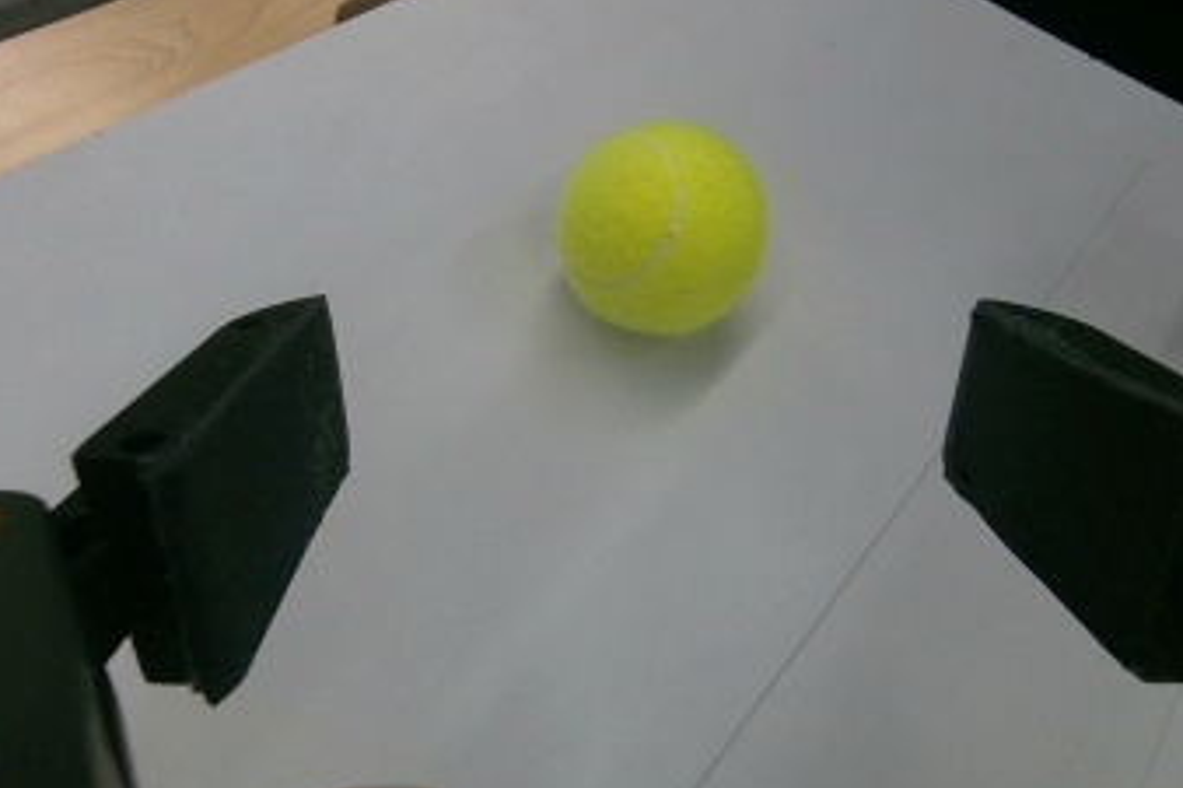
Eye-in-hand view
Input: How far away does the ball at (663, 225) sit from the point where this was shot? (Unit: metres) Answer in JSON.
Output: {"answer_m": 0.213}
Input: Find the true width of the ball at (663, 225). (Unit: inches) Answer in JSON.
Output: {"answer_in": 2.5}
